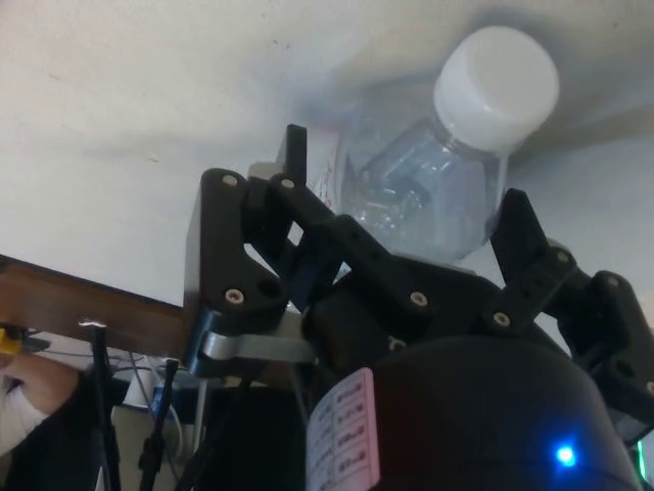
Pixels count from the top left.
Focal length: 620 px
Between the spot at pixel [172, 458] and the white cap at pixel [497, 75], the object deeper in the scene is the spot at pixel [172, 458].
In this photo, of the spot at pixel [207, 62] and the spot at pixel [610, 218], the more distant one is the spot at pixel [610, 218].
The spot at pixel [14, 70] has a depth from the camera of 26.2 cm.
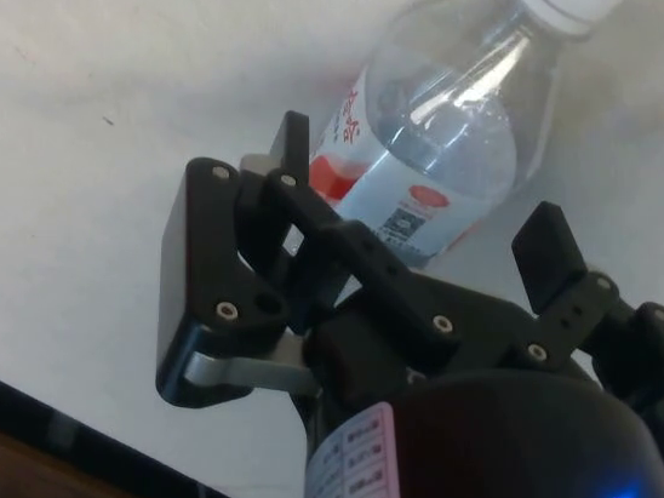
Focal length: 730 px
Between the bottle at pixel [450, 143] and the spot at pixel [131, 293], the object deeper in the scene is the spot at pixel [131, 293].
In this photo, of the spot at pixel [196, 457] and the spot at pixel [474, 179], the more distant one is the spot at pixel [196, 457].
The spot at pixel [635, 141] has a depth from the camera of 29.5 cm.
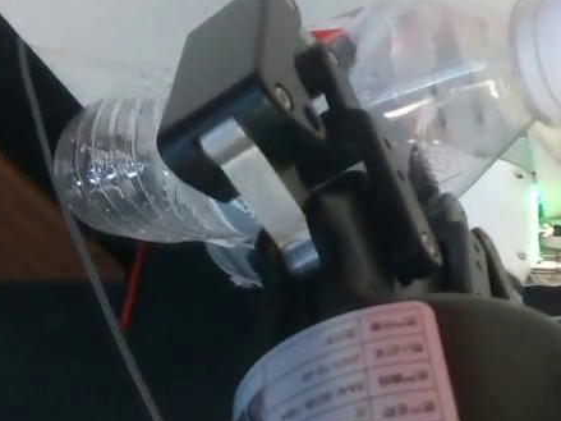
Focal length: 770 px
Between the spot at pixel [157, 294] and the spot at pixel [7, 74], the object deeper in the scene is the spot at pixel [157, 294].
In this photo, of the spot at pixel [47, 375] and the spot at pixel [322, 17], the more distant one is the spot at pixel [47, 375].
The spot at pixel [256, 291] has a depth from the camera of 116.3 cm.
